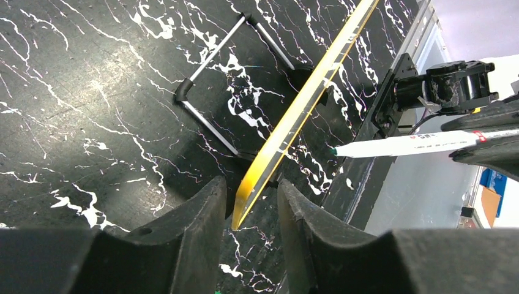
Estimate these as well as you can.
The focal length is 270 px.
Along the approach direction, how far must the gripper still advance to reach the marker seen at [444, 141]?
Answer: 0.8 centimeters.
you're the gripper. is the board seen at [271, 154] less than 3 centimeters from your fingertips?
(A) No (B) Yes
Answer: (A)
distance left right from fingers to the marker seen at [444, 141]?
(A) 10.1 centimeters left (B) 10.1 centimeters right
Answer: (B)
